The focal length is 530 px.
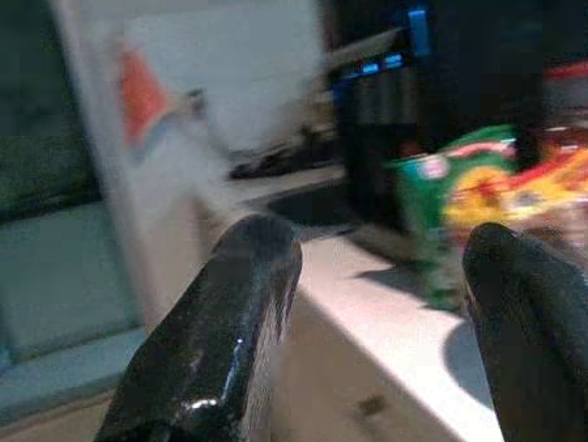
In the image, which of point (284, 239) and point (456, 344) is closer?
point (284, 239)

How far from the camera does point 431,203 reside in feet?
1.642

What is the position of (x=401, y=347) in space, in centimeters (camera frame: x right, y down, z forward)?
(9.8, 11.4, 48.3)

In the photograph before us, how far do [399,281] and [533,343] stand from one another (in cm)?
56.1

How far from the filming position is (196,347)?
66 millimetres

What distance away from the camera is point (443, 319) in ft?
1.675

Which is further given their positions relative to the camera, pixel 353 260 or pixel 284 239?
pixel 353 260

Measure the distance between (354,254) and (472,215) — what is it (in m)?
0.327

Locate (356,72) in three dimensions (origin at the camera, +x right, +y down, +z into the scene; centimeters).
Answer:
(8.8, -21.1, 75.2)

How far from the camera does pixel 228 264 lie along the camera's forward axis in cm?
8.1

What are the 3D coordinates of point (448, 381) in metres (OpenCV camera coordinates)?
(0.121, 0.125, 0.416)

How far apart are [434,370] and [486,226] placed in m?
0.368

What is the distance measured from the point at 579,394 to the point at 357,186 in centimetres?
77.3

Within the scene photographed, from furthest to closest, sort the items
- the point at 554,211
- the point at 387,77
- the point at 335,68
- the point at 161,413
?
the point at 335,68 → the point at 387,77 → the point at 554,211 → the point at 161,413

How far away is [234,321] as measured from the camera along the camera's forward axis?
2.69 inches

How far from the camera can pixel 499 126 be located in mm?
558

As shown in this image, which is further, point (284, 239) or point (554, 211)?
point (554, 211)

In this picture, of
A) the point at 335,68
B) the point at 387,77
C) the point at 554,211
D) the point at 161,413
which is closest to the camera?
the point at 161,413

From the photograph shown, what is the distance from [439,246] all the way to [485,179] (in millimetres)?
82

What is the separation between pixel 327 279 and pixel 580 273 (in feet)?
2.031

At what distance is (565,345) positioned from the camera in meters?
0.062

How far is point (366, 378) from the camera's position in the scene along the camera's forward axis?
51.3cm

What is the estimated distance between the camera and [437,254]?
51.5 centimetres
